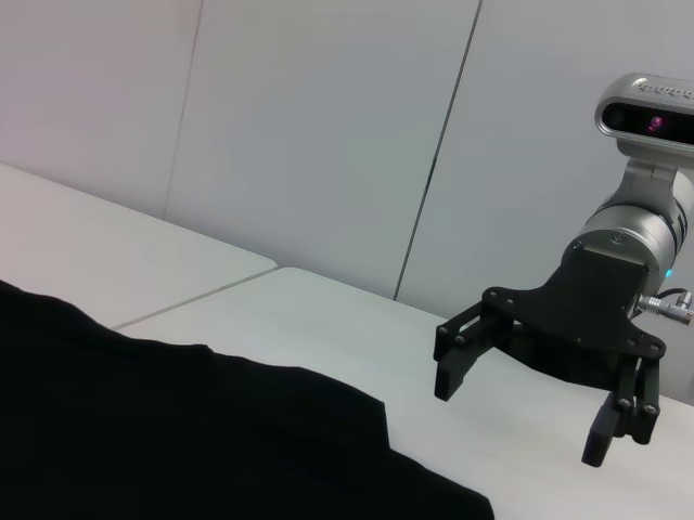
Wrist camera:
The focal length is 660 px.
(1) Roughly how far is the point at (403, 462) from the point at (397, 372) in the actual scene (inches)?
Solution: Around 7.6 in, point to point.
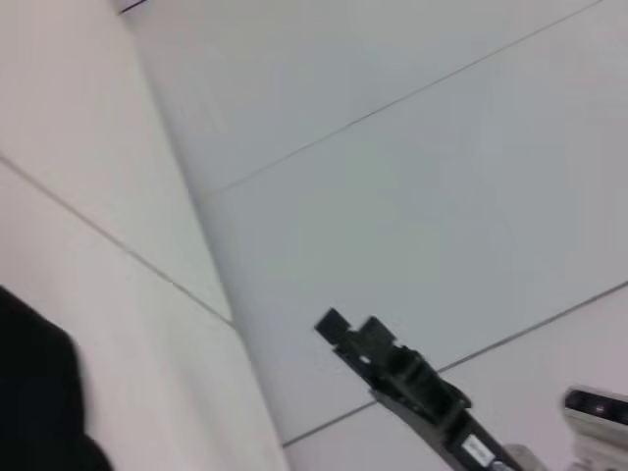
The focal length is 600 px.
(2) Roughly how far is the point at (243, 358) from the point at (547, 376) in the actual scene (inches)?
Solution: Around 13.6 in, point to point.
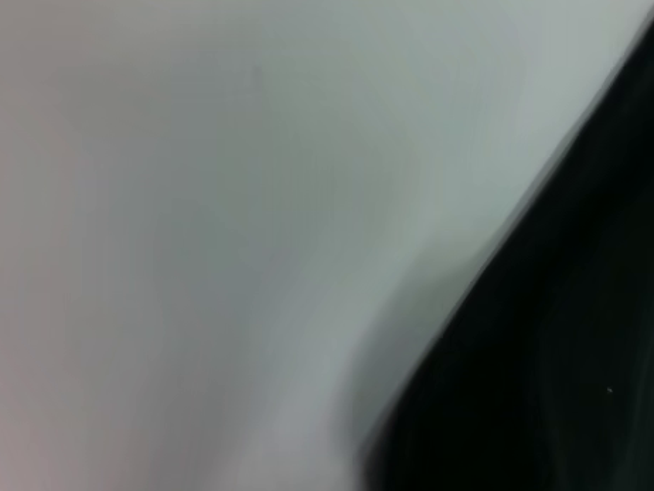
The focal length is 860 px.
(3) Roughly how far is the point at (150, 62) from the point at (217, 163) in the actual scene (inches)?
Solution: Around 0.8 in, point to point.
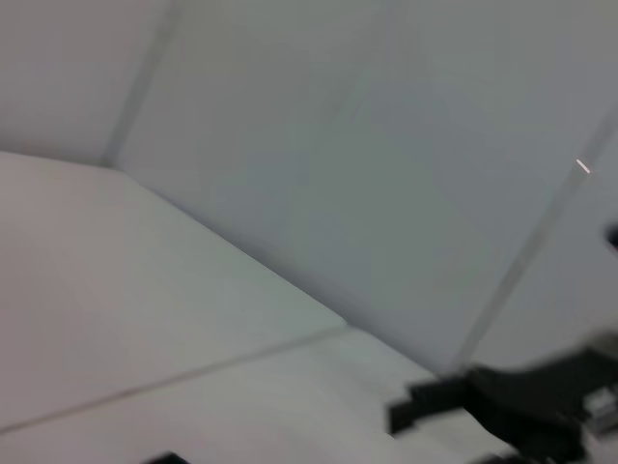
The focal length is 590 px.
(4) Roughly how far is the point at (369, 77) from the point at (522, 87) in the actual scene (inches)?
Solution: Around 8.9 in, point to point.
